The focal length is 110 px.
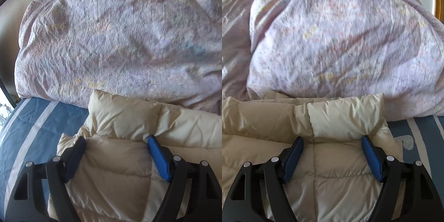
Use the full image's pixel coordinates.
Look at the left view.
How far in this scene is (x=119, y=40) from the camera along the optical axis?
137mm

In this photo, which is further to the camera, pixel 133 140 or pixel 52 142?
pixel 52 142

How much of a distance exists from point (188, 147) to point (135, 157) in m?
0.070

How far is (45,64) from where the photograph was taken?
0.181m

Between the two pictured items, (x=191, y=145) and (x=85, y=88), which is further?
(x=85, y=88)

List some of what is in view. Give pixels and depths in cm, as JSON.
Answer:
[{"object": "bulky lilac floral-print duvet", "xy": [118, 51], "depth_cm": 14.8}]

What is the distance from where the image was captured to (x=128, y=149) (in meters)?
0.102

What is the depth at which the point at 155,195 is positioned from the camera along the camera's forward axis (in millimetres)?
68

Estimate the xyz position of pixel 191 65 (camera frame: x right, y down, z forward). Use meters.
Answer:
(0.139, -0.079, 0.132)

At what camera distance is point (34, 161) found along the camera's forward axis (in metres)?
0.144

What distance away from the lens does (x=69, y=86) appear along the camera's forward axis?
0.194 meters

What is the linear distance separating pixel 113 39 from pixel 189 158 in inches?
7.71

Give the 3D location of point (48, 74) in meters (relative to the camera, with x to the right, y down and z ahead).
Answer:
(-0.138, -0.079, 0.194)

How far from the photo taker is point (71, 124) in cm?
19.8

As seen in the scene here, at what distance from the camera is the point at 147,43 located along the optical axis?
12.9cm

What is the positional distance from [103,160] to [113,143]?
0.82 inches

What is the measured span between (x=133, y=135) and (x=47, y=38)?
24.5cm
